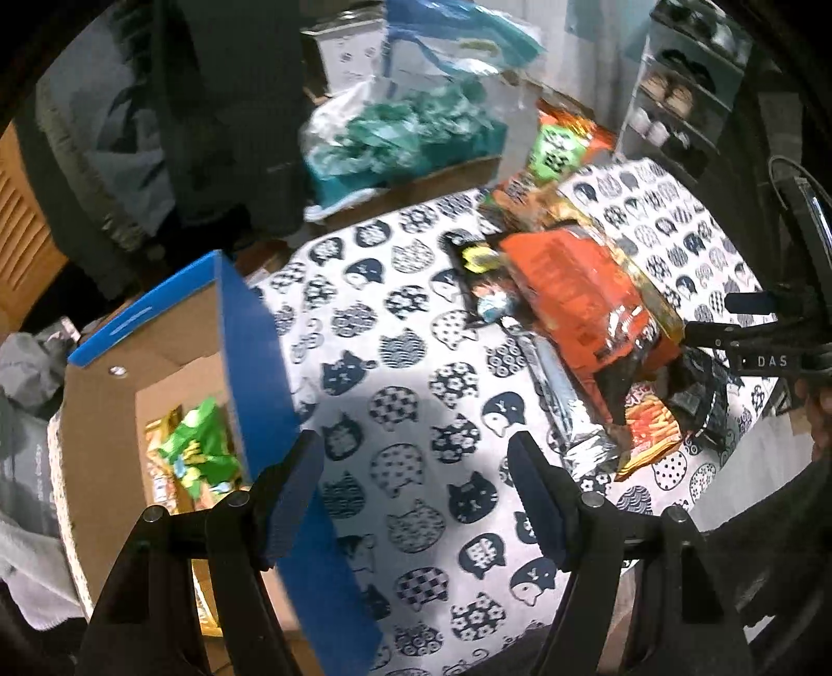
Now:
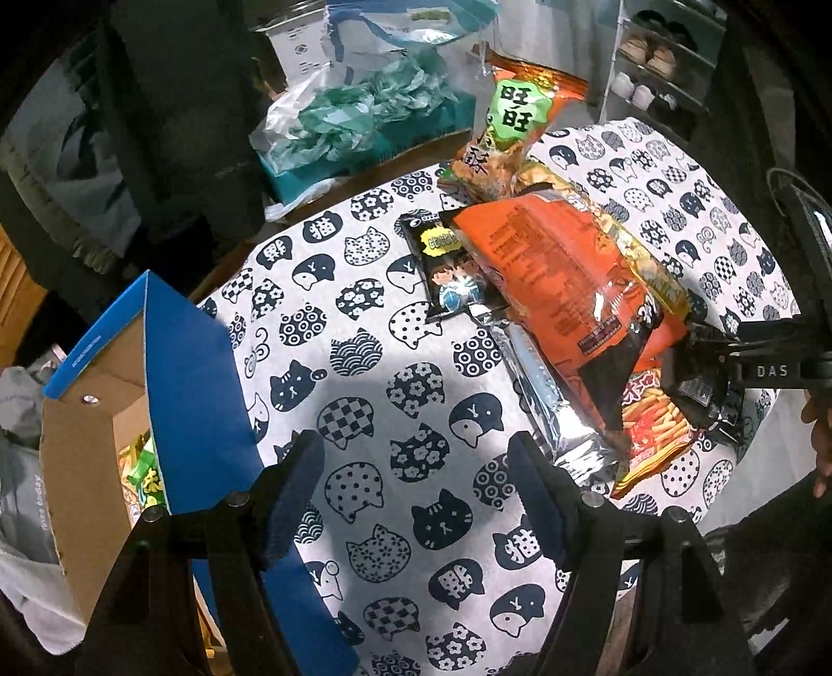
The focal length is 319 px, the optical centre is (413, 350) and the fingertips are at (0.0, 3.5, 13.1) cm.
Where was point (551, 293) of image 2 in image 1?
[576, 311]
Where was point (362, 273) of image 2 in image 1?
[408, 280]
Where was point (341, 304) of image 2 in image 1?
[389, 305]
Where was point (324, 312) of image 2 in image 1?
[374, 311]
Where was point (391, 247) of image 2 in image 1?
[435, 260]
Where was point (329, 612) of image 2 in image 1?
[359, 586]
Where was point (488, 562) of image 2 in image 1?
[510, 537]
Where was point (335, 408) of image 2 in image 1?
[384, 395]
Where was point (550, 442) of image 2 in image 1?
[564, 435]
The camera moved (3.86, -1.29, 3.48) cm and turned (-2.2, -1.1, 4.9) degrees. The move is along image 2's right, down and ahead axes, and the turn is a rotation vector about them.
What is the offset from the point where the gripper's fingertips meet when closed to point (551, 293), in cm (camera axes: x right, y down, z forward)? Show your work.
In image 1: (576, 311)
Lens distortion: too large to triangulate
Depth by eye ≈ 16.4 cm
Right of the camera ≈ 7.7 cm
Down from the camera ≈ -3.2 cm
Offset = (right, down, depth) − fingertips = (7.7, -3.2, 16.4) − (0.0, 3.5, 13.1) = (7.7, -6.7, 3.3) cm
Between the fingers? no
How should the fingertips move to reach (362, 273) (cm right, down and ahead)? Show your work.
In image 1: (408, 280)
Lens distortion: small
Corrected for the turn = (408, 280) rotated by (2.2, 1.1, -4.9) degrees = (408, 268)
Disparity in x = 408 − 362 = 46 px
Pixels from centre = 408 − 413 = -5 px
Depth = (focal length × move right − pixels from centre × move ahead) ÷ disparity = (319 × 3.86 − (-5) × 3.48) ÷ 46 = (1231.34 − (-17.4)) ÷ 46 = 1248.74 ÷ 46 = 27.1 cm
Right of the camera ≈ -4.5 cm
Down from the camera ≈ -6.7 cm
Offset = (right, down, depth) − fingertips = (-4.5, -6.7, 27.1) − (0.0, 3.5, 13.1) = (-4.5, -10.2, 14.0) cm
Between the fingers? no
